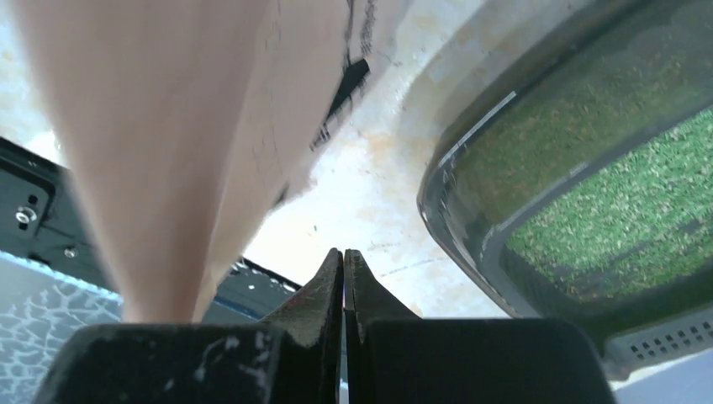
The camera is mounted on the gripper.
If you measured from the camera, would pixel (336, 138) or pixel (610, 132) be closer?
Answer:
Pixel (610, 132)
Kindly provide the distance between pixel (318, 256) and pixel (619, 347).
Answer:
0.302 metres
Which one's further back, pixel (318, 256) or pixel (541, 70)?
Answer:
Pixel (318, 256)
